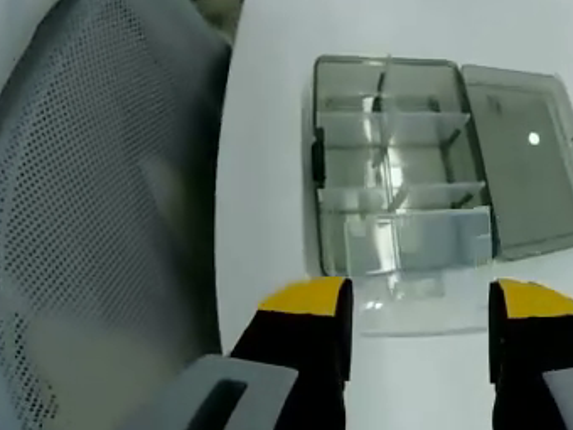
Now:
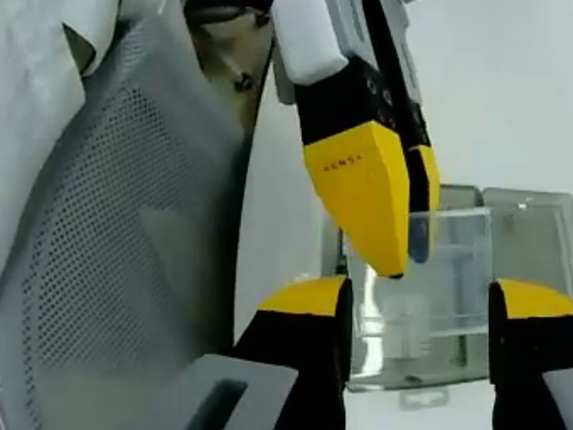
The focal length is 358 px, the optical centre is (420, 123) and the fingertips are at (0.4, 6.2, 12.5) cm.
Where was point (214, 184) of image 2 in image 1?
[195, 94]
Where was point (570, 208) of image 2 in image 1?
[559, 90]
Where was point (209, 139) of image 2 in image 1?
[190, 50]
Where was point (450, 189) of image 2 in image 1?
[426, 66]
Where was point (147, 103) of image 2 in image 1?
[127, 9]
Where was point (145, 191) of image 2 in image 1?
[125, 93]
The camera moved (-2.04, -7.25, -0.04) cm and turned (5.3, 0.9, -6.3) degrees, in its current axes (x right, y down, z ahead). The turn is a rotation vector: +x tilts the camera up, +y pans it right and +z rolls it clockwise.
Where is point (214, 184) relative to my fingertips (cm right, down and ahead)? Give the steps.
In image 1: (195, 94)
Lens distortion: too large to triangulate
Estimated depth ≈ 25.9 cm
Right of the camera ≈ -17.1 cm
Down from the camera ≈ 5.1 cm
Offset = (right, down, depth) - fingertips = (-17.1, 5.1, 25.9) - (0.4, 6.2, 12.5) = (-17.5, -1.1, 13.4) cm
Would closing now pinch that exact spot? no
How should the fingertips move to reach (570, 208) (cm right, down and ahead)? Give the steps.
In image 1: (559, 90)
Lens distortion: too large to triangulate
Estimated depth ≈ 33.6 cm
Right of the camera ≈ 15.3 cm
Down from the camera ≈ 8.7 cm
Offset = (right, down, depth) - fingertips = (15.3, 8.7, 33.6) - (0.4, 6.2, 12.5) = (14.9, 2.5, 21.1) cm
Would closing now pinch that exact spot? no
